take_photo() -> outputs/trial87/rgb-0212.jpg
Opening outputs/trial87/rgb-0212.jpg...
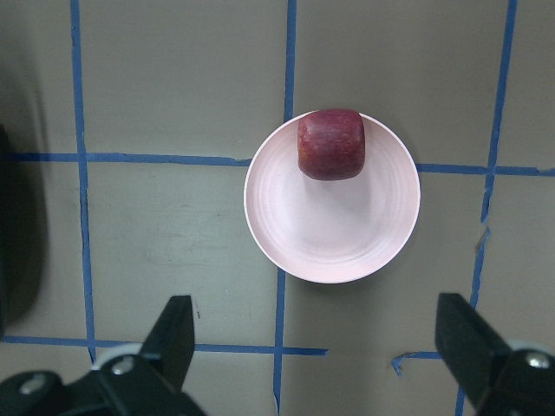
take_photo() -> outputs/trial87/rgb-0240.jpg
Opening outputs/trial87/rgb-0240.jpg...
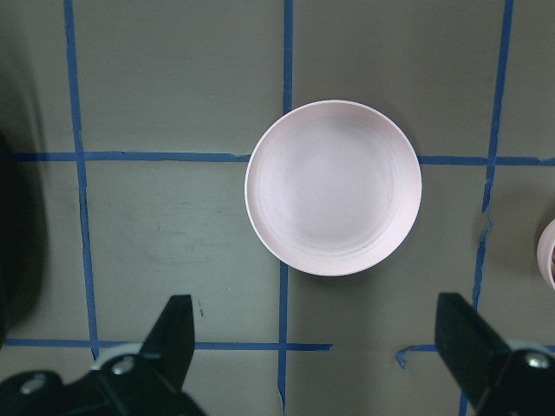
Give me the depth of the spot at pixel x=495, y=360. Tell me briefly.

Approximately 10.8 cm.

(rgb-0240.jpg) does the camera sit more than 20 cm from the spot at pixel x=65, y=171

yep

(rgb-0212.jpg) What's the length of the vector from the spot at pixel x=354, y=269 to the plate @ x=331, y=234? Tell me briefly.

Estimated: 4.9 cm.

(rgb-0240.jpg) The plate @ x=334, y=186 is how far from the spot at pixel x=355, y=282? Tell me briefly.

Roughly 12.4 cm.

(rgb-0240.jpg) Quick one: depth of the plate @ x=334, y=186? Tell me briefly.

Approximately 47.0 cm.

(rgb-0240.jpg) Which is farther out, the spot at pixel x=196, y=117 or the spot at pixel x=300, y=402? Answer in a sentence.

I'd go with the spot at pixel x=300, y=402.

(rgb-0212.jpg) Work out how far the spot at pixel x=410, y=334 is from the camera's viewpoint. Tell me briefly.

51.2 cm.

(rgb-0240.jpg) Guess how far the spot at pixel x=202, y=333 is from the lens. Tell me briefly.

Roughly 51.2 cm from the viewpoint.

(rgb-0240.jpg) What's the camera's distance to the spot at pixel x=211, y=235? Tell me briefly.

Depth: 48.7 cm.

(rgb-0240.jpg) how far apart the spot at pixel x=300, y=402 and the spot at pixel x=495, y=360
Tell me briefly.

Somewhere around 47.6 cm.

